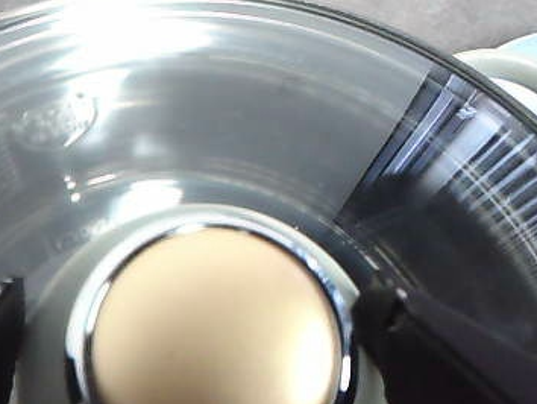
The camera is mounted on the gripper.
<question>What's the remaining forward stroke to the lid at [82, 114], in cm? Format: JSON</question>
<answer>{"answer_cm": 10.0}</answer>
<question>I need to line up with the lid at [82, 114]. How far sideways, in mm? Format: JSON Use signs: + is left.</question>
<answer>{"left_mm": 37}</answer>
